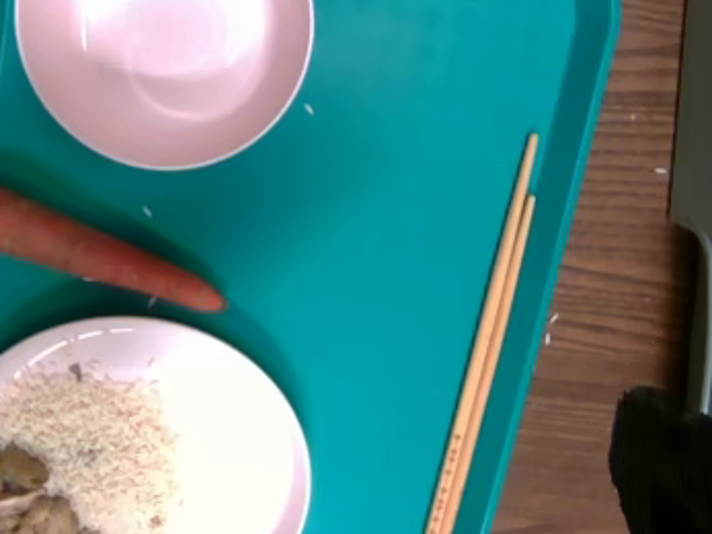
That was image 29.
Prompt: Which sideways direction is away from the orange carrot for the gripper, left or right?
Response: Right.

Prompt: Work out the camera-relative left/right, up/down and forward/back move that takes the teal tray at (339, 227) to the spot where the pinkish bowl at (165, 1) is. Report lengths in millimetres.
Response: Left 83mm, up 107mm, back 33mm.

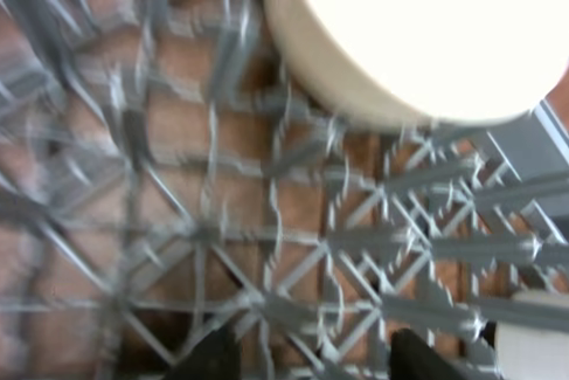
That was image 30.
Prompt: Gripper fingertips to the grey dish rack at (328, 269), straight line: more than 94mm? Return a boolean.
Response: True

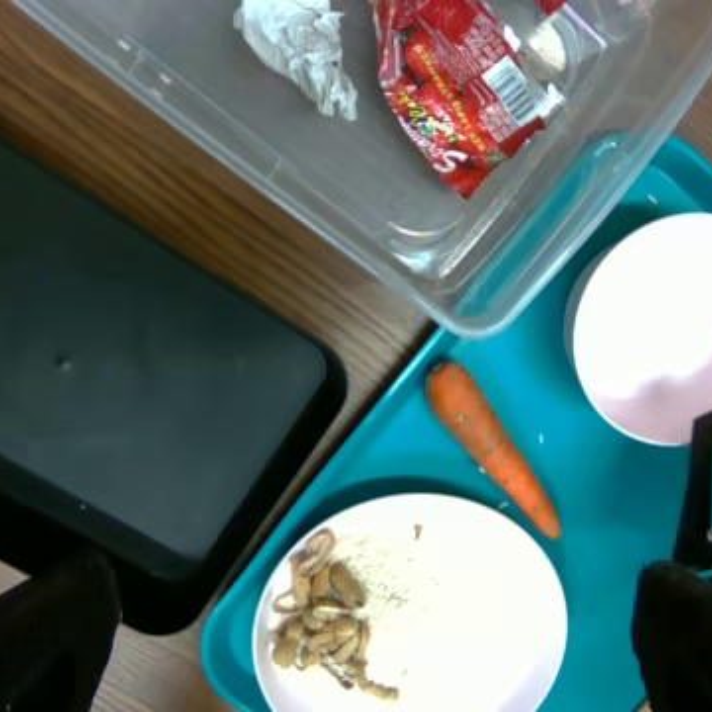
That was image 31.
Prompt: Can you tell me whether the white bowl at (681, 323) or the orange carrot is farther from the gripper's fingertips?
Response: The white bowl.

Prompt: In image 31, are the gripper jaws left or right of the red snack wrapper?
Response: Left.

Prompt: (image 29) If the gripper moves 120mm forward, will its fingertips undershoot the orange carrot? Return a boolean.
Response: True

